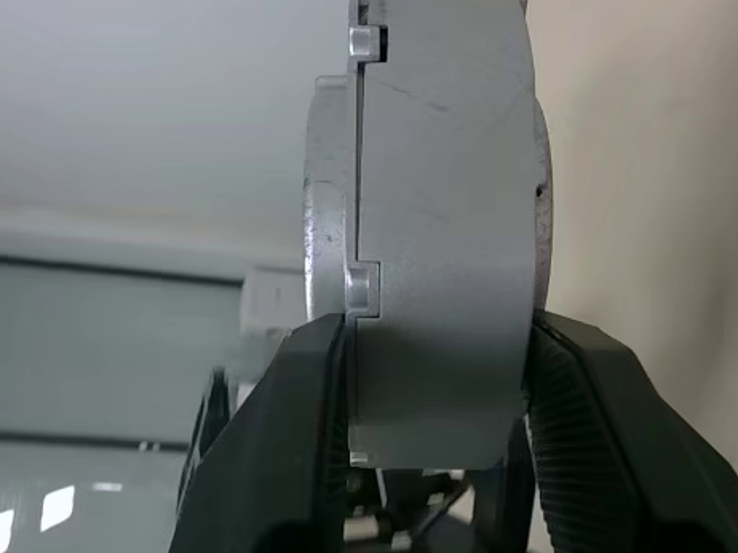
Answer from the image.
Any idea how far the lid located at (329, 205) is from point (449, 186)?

1.9 centimetres

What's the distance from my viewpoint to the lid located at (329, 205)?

9.6 centimetres

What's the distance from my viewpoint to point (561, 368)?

8.0 centimetres

